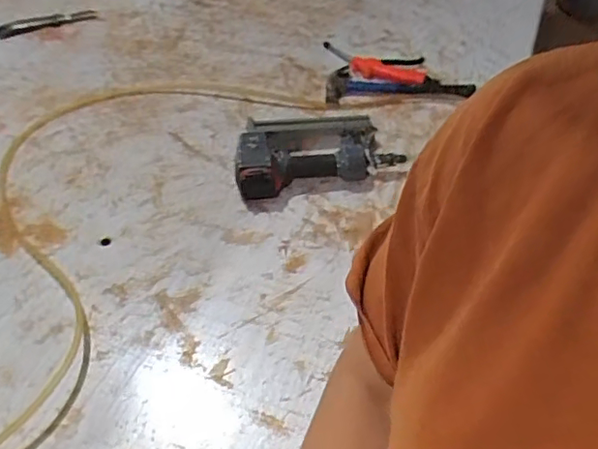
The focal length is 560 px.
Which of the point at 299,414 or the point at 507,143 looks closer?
the point at 507,143

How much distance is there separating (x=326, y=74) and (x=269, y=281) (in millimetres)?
509

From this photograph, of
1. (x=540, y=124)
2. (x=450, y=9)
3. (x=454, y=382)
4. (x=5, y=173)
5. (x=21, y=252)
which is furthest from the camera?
(x=450, y=9)

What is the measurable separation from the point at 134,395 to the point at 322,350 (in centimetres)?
23.1

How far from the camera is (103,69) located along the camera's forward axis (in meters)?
1.119

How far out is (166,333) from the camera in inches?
28.25

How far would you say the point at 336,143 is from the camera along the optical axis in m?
0.967

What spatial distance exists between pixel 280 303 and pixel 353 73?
0.545 meters

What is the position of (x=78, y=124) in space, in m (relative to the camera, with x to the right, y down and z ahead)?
(-0.396, -0.180, 1.005)

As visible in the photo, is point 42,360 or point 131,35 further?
point 131,35

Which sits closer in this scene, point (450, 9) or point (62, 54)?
point (62, 54)

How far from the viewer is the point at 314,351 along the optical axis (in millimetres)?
697

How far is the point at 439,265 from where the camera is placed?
28.9cm

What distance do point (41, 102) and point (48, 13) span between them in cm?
31.6

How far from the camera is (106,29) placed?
119.9 centimetres

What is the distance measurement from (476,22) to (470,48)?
0.500 feet

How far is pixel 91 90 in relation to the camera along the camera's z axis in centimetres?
108.5

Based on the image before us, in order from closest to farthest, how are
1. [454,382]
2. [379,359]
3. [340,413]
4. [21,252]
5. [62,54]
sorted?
1. [454,382]
2. [379,359]
3. [340,413]
4. [21,252]
5. [62,54]

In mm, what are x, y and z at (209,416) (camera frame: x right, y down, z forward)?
(-103, 221, 643)

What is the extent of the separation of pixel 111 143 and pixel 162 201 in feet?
0.585

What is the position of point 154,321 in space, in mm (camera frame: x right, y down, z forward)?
(-189, 127, 731)

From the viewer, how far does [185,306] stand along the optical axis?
747 mm

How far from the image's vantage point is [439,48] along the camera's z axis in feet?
3.945
